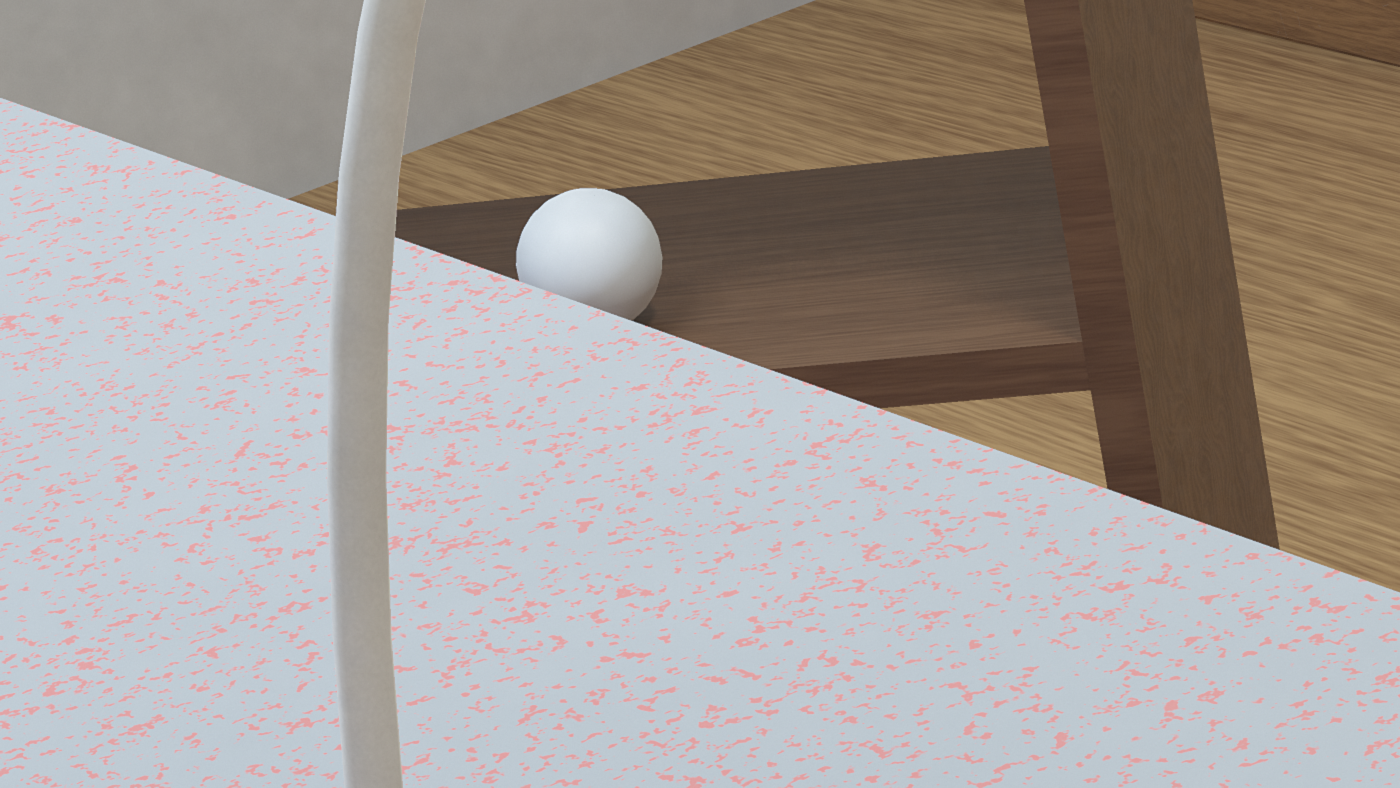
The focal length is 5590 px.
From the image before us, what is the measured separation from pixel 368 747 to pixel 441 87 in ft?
10.520

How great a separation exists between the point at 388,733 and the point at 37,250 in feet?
2.118

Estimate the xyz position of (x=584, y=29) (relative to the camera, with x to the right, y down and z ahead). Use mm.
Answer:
(-83, -262, 4018)

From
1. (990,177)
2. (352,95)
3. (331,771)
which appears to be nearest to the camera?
(352,95)

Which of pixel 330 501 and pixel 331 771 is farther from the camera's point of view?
pixel 331 771

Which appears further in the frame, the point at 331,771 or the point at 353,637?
the point at 331,771

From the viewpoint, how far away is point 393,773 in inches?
30.56

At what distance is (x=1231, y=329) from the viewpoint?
197.2 cm

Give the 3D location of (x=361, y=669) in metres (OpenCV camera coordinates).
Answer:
(-0.047, 0.038, 0.770)

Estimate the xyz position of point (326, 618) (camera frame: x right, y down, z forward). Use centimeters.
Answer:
(-7.7, 4.6, 115.1)

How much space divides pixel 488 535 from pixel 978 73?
2742mm

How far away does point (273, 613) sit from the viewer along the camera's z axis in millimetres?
1158

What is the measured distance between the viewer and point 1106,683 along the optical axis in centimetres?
105.3

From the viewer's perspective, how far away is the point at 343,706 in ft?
2.535

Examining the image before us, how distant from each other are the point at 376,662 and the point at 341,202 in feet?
0.214

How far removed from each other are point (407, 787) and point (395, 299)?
10.69 inches

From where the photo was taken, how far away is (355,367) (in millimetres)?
757

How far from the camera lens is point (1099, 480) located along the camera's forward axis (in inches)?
125.71

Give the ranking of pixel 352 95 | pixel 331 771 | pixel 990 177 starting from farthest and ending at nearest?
pixel 990 177 > pixel 331 771 > pixel 352 95

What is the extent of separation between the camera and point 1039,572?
1106 mm

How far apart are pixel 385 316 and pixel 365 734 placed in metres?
0.060

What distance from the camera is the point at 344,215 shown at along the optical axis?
75.2 cm
